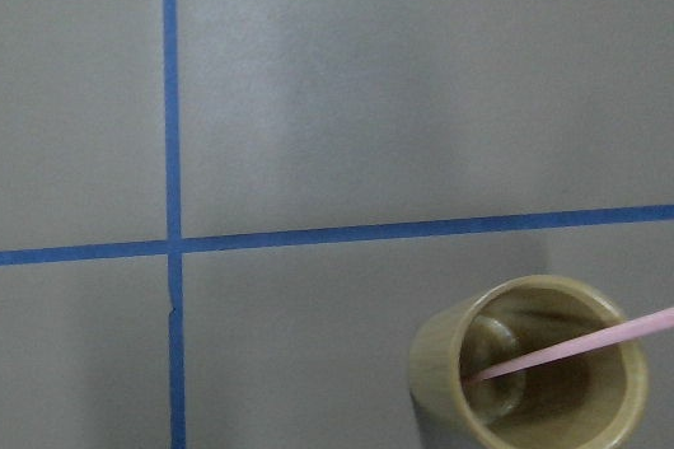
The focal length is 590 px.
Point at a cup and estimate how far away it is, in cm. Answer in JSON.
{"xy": [560, 416], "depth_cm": 30.2}
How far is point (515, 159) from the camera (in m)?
0.39
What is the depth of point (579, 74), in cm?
39.0
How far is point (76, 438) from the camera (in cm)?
38.6
